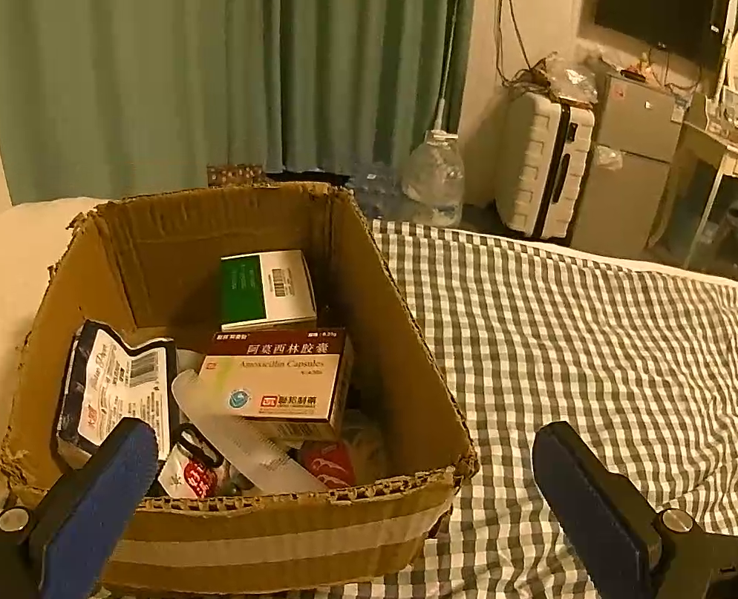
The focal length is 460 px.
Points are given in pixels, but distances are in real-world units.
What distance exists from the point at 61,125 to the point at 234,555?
847 millimetres

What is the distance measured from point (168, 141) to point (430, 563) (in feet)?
3.850

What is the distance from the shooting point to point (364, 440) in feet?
0.984

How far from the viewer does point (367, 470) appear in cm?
28.2

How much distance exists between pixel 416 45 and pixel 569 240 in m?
1.075

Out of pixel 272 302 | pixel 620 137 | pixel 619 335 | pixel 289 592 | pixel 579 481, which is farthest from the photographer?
pixel 620 137

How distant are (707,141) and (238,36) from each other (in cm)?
203.6

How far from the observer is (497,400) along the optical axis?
1.271 ft

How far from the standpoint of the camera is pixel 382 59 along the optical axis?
6.046ft

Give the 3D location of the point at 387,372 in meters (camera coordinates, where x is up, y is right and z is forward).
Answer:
(-0.047, 0.012, 0.290)

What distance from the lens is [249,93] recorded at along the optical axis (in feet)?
5.822

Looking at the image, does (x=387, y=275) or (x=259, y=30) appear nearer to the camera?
(x=387, y=275)

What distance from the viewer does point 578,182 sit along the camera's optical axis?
1626 millimetres

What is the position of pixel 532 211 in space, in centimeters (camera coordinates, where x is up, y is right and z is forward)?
(35.0, 65.8, 172.2)

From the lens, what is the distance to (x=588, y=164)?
1601mm

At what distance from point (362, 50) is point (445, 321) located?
5.798 ft

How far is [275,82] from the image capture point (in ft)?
6.105

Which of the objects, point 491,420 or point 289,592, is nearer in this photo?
point 289,592

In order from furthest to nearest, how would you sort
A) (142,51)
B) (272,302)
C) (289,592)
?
(142,51) > (272,302) > (289,592)

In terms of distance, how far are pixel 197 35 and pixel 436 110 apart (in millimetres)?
1143

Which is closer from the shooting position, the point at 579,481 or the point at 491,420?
the point at 579,481

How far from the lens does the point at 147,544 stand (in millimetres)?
180

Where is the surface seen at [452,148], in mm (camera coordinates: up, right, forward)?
(536, 301, 1542)
